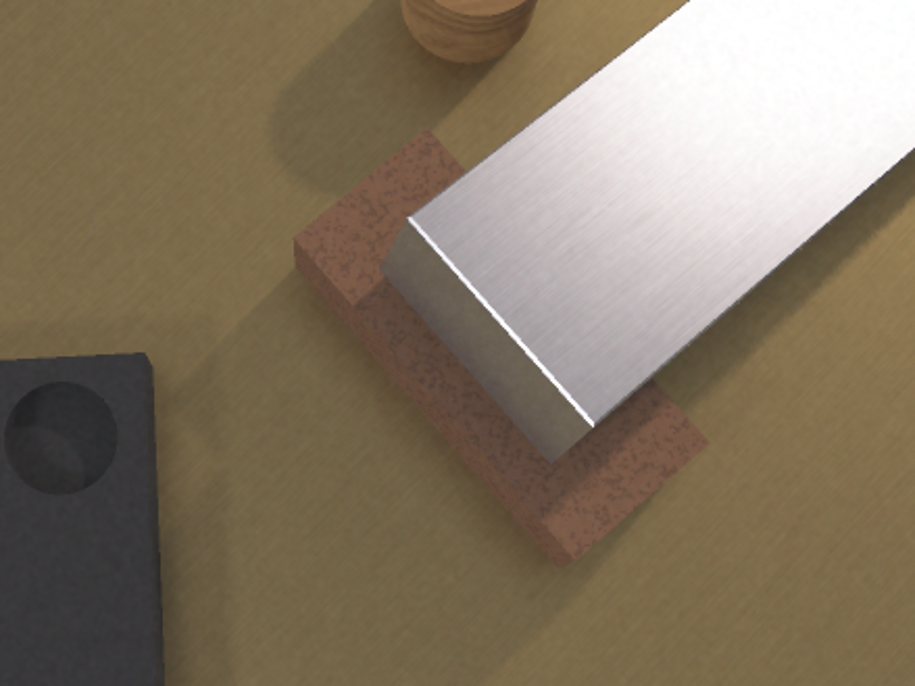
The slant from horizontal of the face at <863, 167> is 12 degrees.
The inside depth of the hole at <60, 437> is 0.007 metres.
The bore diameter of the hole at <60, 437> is 0.023 metres.
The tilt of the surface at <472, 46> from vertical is 0 degrees.
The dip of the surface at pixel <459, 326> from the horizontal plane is 78 degrees.
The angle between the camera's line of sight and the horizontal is 78 degrees.
